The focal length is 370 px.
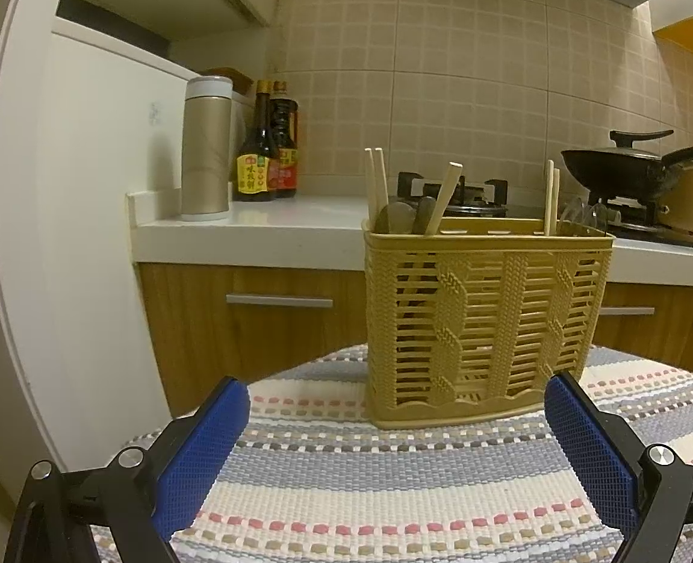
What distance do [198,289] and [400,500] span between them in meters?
0.377

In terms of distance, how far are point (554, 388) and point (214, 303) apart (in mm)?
446

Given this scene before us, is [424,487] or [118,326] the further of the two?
[118,326]

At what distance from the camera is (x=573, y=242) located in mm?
211

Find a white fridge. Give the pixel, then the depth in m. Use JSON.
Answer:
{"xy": [91, 214], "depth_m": 0.366}

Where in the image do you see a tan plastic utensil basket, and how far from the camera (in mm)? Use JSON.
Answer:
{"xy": [482, 323], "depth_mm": 227}

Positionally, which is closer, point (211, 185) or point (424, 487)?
point (424, 487)

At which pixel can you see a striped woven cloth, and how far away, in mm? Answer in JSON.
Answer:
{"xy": [398, 527], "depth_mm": 170}

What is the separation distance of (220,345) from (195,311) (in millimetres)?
58

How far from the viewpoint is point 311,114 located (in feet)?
3.033

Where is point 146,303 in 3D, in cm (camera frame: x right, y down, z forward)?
(-29.8, 3.3, 48.8)

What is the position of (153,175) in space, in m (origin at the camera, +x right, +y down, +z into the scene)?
(-0.296, -0.155, 0.487)

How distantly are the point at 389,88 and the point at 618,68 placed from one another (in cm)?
73.4

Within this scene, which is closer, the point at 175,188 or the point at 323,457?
the point at 323,457

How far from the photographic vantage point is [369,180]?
0.204 m

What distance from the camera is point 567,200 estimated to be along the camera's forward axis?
90.5cm

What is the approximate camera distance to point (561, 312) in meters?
0.229

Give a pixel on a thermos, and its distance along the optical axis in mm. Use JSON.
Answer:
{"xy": [207, 148], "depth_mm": 450}

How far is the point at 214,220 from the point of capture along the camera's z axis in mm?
476

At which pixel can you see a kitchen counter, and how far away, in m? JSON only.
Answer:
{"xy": [254, 233], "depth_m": 0.429}

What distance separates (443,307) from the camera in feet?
0.736

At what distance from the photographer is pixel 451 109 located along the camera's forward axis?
88.2cm
